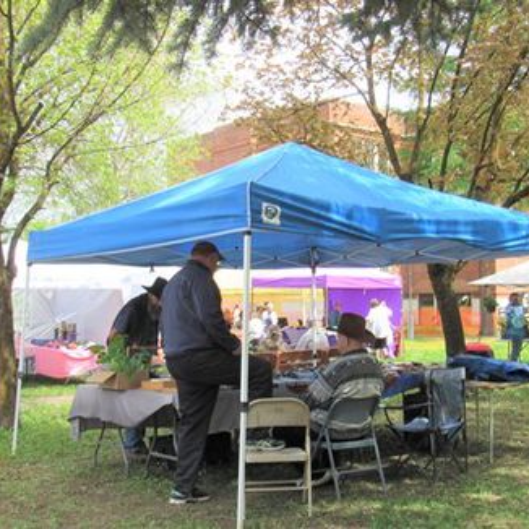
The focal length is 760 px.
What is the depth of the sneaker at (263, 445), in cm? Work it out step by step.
Opposite edges: (245, 445), (286, 444)
Real size across the view ~ 29.2 cm
Apparent size = sqrt((286 - 245)**2 + (445 - 444)**2) = 41 px
Depth = focal length * real size / apparent size = 760 * 29.2 / 41 = 541.3 cm
